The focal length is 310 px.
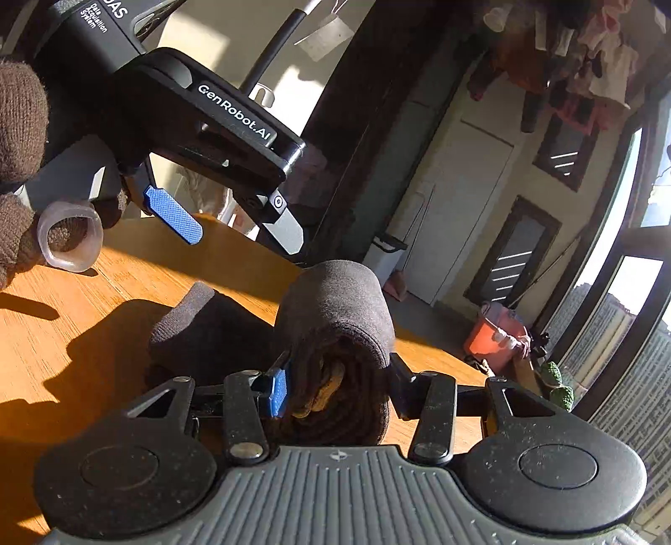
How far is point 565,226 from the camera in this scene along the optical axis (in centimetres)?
200.0

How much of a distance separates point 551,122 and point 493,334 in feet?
6.085

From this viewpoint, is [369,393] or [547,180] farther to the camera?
[547,180]

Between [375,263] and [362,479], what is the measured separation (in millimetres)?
2092

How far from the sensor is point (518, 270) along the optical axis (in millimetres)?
2235

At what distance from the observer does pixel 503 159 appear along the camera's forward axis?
2125mm

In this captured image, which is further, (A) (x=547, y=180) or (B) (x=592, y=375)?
(A) (x=547, y=180)

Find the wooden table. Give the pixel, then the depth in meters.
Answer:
(83, 301), 0.183 meters

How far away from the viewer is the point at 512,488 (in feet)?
0.135

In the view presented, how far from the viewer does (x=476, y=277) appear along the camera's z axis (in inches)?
94.28

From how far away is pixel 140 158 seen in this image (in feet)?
0.404

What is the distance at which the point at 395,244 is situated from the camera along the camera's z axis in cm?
219.3

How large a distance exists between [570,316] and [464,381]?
2.079 m

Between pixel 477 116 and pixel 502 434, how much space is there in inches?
108.95

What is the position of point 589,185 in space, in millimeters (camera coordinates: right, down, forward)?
(2039, -812, 1845)

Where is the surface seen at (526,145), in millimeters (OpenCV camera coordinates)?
(1536, -1142, 2033)

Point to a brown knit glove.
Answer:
[16, 125]

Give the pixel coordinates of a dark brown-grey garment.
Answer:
(335, 310)

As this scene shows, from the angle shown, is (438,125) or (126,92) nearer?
(126,92)

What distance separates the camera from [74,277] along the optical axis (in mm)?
197
